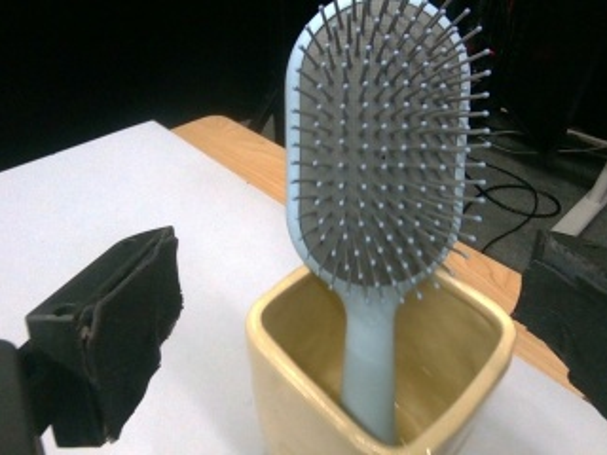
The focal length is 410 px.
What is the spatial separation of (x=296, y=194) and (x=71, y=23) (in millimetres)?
1122

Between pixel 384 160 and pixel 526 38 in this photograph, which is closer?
pixel 384 160

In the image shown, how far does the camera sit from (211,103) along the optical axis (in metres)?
1.41

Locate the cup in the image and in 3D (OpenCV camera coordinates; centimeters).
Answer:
[306,389], at (0.1, 5.3, 13.3)

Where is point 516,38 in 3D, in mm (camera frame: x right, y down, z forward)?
(779, -689, 1483)

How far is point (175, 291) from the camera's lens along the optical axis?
91 mm

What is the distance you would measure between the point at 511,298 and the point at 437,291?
19.0 centimetres

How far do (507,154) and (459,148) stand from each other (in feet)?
5.87

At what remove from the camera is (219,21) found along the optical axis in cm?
129.2

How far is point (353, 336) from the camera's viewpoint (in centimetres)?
17.2

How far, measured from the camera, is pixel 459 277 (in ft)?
1.11

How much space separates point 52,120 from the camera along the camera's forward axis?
3.430 ft

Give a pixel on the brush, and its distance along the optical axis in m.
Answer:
[382,154], 0.143 m

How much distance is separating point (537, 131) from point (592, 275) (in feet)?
5.74

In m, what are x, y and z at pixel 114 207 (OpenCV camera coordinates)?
(-0.177, -0.019, 0.388)

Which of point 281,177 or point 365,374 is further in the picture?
point 281,177

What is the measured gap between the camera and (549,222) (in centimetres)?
138.3

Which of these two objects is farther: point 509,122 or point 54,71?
point 509,122

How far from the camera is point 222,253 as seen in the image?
0.34 m
